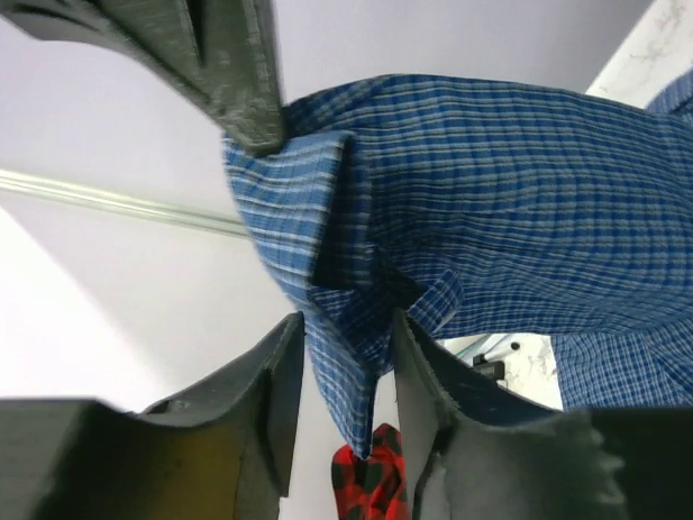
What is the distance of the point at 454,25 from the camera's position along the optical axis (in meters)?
0.520

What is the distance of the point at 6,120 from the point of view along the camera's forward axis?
2.328 feet

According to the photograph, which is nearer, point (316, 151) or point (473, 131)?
point (316, 151)

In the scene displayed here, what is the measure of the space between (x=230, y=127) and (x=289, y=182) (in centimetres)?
3.1

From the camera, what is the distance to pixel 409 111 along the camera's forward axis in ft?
0.535

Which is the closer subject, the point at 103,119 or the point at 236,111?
the point at 236,111

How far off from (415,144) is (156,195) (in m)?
0.765

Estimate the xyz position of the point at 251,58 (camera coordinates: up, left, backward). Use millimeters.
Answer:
(66, 31, -145)

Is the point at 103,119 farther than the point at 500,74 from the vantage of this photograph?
Yes

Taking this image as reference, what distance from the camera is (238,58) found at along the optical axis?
14.5cm

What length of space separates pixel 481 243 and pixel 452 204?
2.4 centimetres

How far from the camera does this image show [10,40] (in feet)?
1.970

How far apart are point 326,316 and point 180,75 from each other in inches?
3.64

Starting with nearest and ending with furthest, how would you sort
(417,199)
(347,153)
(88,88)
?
(347,153)
(417,199)
(88,88)

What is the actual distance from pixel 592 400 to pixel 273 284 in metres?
0.572

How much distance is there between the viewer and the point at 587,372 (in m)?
0.351

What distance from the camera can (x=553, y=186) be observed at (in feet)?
0.555

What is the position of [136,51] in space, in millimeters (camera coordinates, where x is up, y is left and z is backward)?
(68, 69, -144)

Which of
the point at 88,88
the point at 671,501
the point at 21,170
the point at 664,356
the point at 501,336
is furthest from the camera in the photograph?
the point at 21,170

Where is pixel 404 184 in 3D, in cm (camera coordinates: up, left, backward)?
(2.6, -2.0, -15.4)

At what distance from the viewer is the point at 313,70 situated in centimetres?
58.4

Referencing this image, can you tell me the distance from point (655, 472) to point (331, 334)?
0.103 meters

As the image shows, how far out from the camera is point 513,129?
0.565 ft
